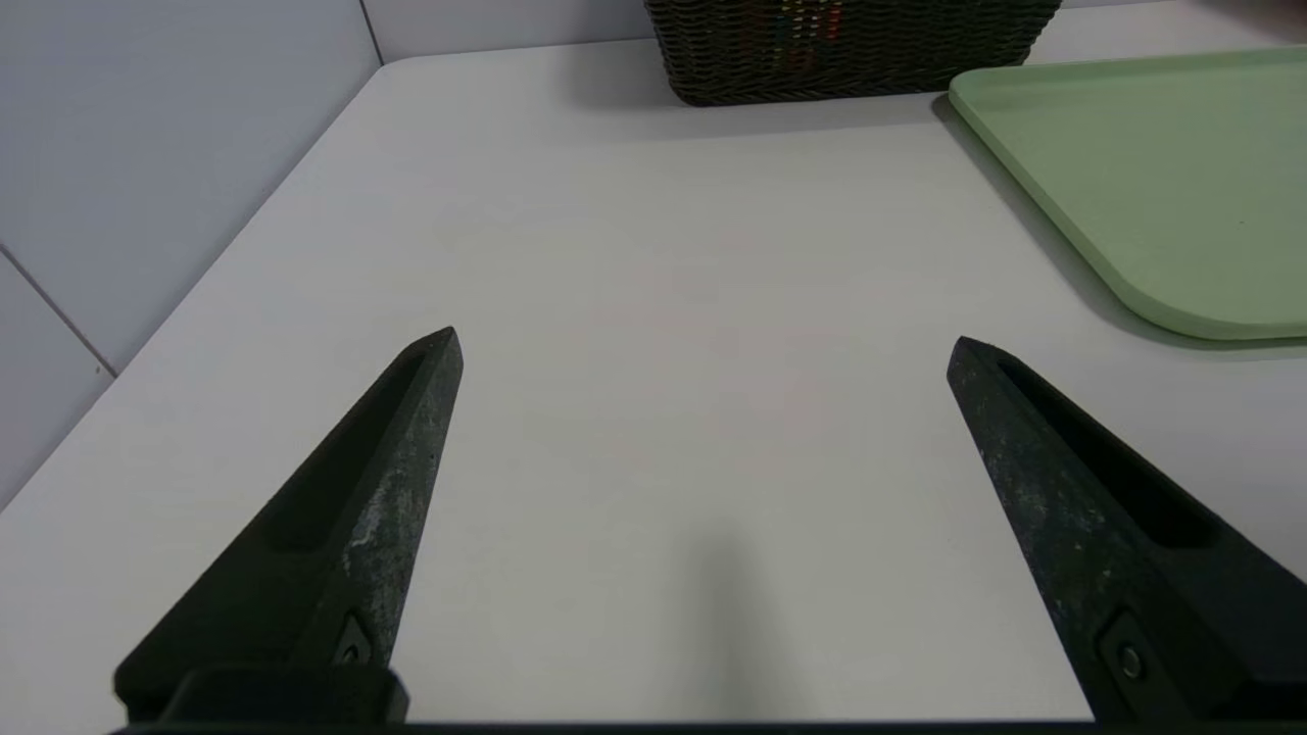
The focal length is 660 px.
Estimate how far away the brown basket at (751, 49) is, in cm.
43.0
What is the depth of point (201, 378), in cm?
27.8
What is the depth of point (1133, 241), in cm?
29.5
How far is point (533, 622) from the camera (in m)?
0.19
